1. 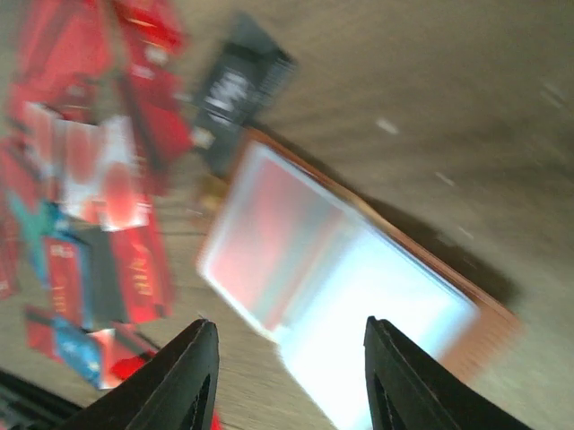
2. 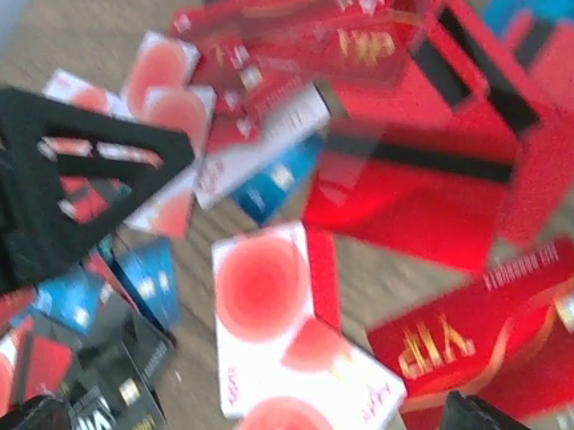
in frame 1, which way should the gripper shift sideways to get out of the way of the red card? Right.
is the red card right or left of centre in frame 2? Right.
